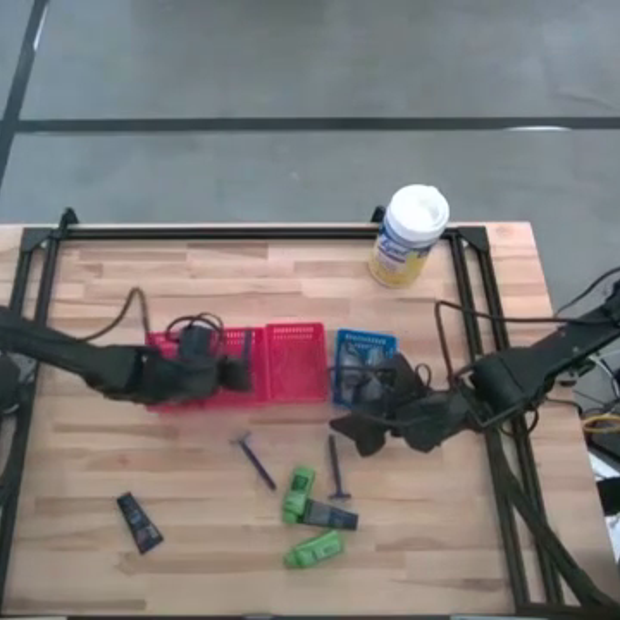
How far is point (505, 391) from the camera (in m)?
0.672
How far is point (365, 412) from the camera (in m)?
0.742
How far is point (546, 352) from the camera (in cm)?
67.9
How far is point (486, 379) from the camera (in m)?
0.685
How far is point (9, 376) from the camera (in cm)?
90.4
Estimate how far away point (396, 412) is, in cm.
77.2
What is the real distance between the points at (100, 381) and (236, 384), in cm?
20.6
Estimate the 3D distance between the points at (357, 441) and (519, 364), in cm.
22.8
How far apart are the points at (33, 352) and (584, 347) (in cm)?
68.8
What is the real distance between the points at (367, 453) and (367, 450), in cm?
0.6
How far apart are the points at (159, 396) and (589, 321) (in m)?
0.585
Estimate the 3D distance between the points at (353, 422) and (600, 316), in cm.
33.1
